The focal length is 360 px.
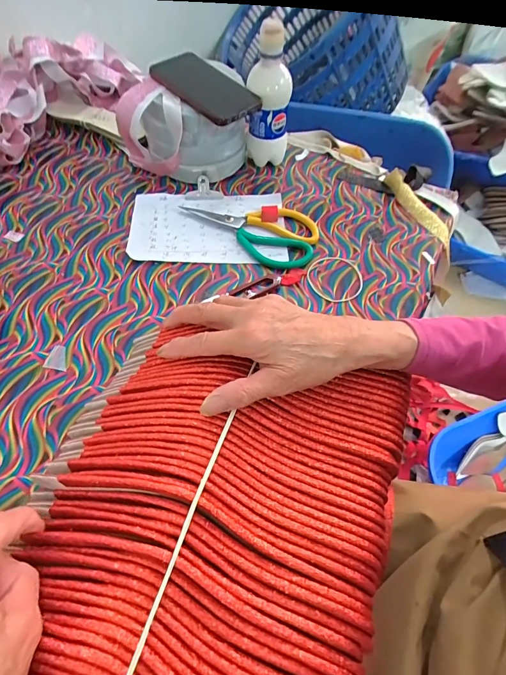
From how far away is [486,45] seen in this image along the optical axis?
1.852 m

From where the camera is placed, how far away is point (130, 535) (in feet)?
0.788

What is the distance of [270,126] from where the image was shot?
52.4cm

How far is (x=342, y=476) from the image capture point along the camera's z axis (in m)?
0.280

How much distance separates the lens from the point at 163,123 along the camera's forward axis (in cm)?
50.2

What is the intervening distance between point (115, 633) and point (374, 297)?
15.91 inches

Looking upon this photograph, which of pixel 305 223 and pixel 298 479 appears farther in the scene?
pixel 305 223

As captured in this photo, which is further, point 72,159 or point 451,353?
point 72,159

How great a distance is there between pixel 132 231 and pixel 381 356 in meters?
0.364

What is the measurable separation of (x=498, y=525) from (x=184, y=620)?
327mm

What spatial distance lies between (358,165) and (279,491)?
0.542 m

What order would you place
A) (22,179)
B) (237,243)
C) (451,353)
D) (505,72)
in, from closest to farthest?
(451,353)
(237,243)
(22,179)
(505,72)

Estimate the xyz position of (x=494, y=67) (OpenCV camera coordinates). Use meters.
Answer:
(0.967, -1.083, 1.439)

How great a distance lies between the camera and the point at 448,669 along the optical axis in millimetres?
296

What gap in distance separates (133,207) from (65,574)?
1.444ft

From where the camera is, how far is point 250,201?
526 millimetres

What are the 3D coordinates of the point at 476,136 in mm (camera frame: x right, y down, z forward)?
(851, -764, 1364)

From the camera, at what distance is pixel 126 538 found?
0.239 metres

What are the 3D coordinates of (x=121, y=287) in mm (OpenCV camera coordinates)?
(-161, -61, 439)

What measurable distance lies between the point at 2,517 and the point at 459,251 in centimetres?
150.4

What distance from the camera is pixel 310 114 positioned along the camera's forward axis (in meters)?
0.910

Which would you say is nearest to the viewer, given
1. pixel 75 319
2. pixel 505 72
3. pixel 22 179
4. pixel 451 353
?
pixel 451 353

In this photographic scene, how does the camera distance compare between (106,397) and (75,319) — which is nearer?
(106,397)
